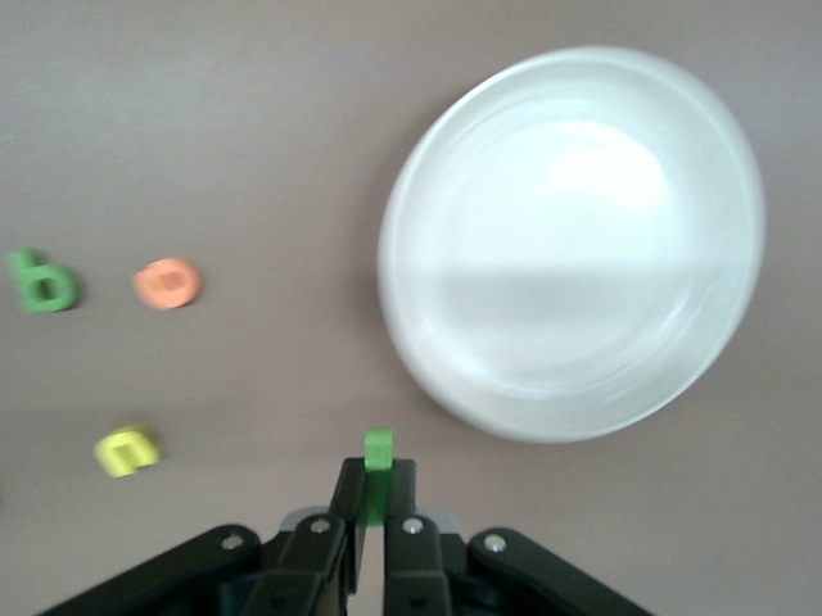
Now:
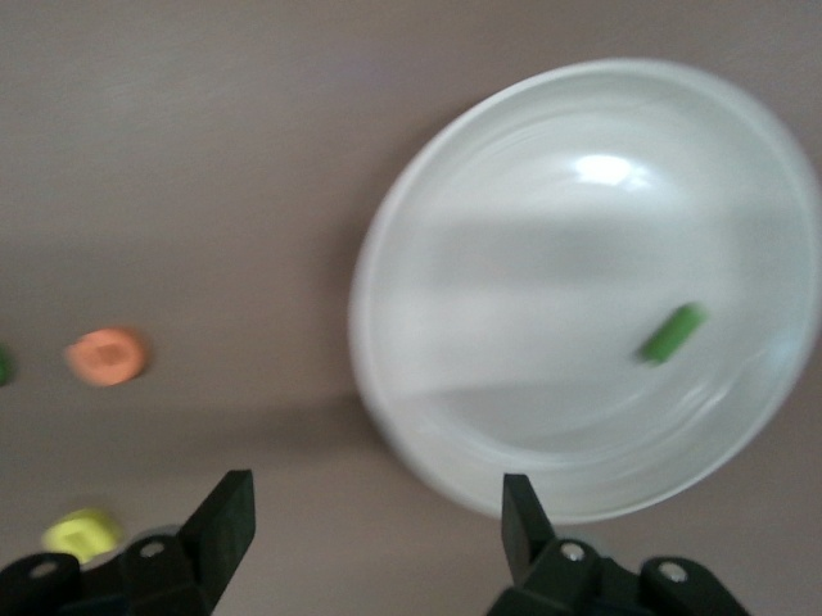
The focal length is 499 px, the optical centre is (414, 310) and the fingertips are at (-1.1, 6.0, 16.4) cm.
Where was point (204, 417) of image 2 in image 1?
[247, 342]
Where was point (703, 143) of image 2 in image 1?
[659, 118]
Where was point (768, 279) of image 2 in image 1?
[717, 228]
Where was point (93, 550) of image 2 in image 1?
[139, 461]
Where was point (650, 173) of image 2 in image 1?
[617, 143]
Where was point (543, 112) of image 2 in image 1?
[525, 92]
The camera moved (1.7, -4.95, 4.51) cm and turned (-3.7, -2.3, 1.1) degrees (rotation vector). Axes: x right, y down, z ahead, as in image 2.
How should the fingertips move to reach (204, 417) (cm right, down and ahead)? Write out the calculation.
Same point in image 1: (247, 342)
Lens distortion: small
With the camera's turn undone = (247, 342) rotated by (3.7, 2.3, -1.1) degrees = (270, 312)
Disparity in y = 312 - 417 = -105 px
Pixels from centre = 312 - 310 = 2 px
Depth = (focal length · move down - pixels from centre · move ahead) / disparity = (499 · (-4.95) - 2 · 4.51) / (-105) = (-2470.05 - 9.02) / (-105) = -2479.07 / (-105) = 23.6 cm
Right of the camera = (x - centre x) · depth / focal length = (204 - 414) · 23.6 / 499 = -9.9 cm
Down from the camera = (y - centre y) · depth / focal length = (417 - 310) · 23.6 / 499 = 5.1 cm
From the fingertips = (right, down, depth) - fingertips = (-9.9, 5.1, 23.6) - (-1.1, 6.0, 16.4) = (-8.8, -0.9, 7.2) cm
Between the fingers? no
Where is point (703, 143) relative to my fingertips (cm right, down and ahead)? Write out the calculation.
Same point in image 1: (659, 118)
Lens distortion: small
With the camera's turn undone = (659, 118) rotated by (3.7, 2.3, -1.1) degrees = (688, 70)
Disparity in y = 70 - 143 = -73 px
Pixels from centre = 70 - 310 = -240 px
Depth = (focal length · move down - pixels from centre · move ahead) / disparity = (499 · (-4.95) - (-240) · 4.51) / (-73) = (-2470.05 - (-1082.4)) / (-73) = -1387.65 / (-73) = 19.0 cm
Right of the camera = (x - centre x) · depth / focal length = (703 - 414) · 19.0 / 499 = 11.0 cm
Down from the camera = (y - centre y) · depth / focal length = (143 - 310) · 19.0 / 499 = -6.4 cm
From the fingertips = (right, down, depth) - fingertips = (11.0, -6.4, 19.0) - (-1.1, 6.0, 16.4) = (12.1, -12.4, 2.6) cm
Between the fingers? no
